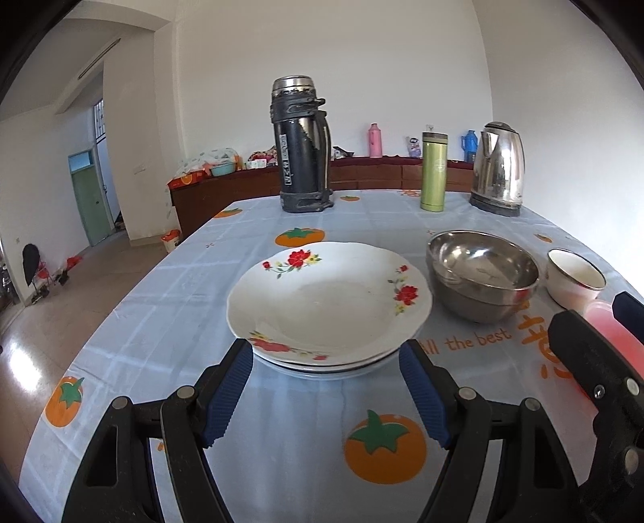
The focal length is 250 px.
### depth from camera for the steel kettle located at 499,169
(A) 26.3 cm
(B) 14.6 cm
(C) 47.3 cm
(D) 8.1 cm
(C) 47.3 cm

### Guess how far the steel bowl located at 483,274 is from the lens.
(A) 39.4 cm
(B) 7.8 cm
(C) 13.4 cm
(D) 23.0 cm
(D) 23.0 cm

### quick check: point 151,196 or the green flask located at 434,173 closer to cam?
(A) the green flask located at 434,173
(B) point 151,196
(A) the green flask located at 434,173

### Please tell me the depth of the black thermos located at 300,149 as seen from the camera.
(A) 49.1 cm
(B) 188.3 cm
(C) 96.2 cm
(A) 49.1 cm

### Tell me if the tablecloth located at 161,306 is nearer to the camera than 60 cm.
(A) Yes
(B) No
(A) Yes

